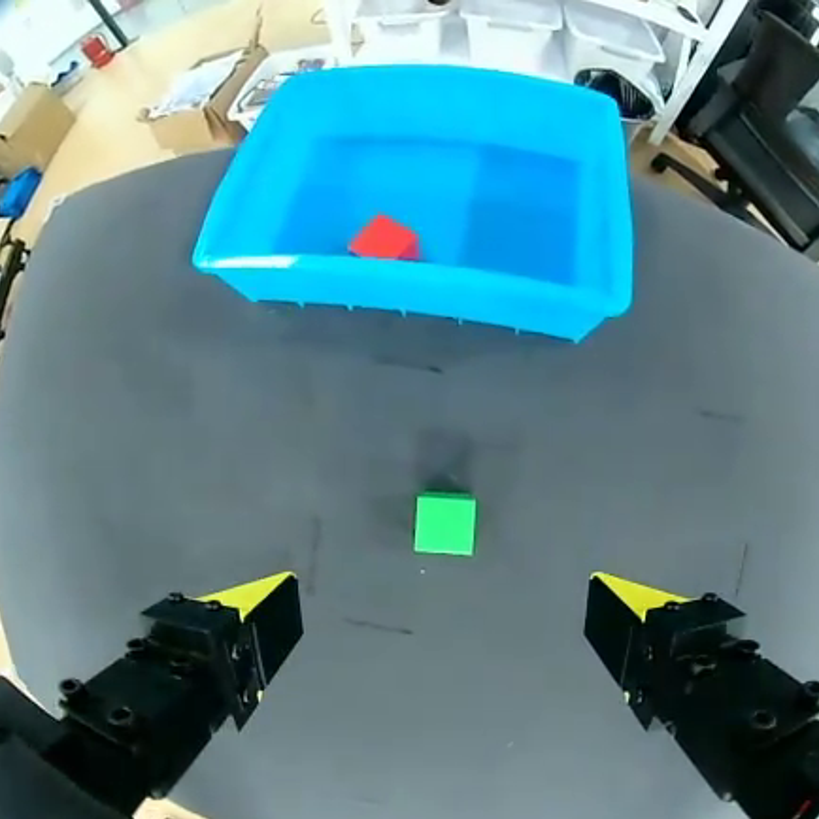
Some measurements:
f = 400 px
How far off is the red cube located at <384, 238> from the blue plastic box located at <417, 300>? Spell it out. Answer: forty-four millimetres
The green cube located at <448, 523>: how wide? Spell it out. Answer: thirty-one millimetres
